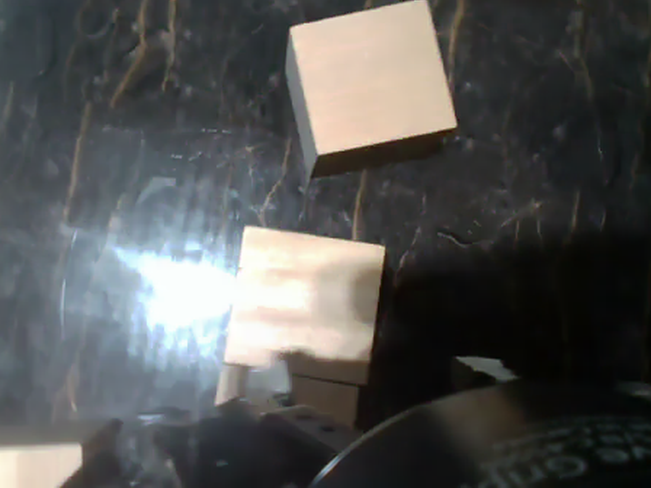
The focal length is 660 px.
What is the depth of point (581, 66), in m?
0.333
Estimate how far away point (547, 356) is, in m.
0.330
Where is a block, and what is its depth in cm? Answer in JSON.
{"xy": [366, 74], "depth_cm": 27.4}
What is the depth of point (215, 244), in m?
0.331
